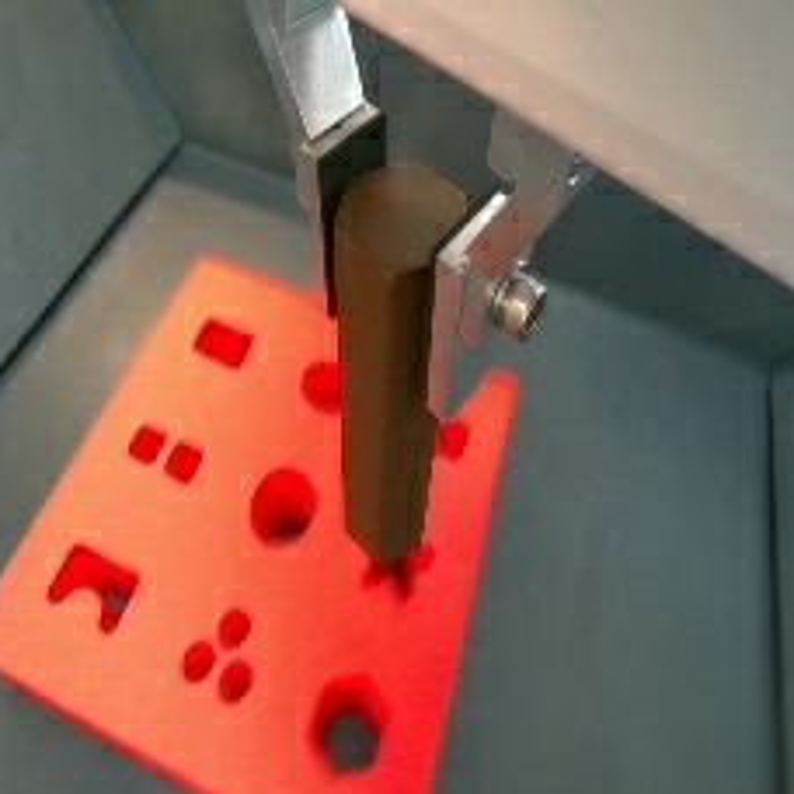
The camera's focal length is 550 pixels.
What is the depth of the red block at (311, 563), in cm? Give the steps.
True size ≈ 22.6 cm
Endpoints: (93, 434), (459, 650)
Size in the image = sqrt((459 - 93)^2 + (650 - 434)^2) = 425 px
Depth = focal length * true size / size in the image = 550 * 22.6 / 425 = 29.2 cm
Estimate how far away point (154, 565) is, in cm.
28.4
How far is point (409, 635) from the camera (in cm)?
27.5
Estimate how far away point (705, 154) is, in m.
0.063
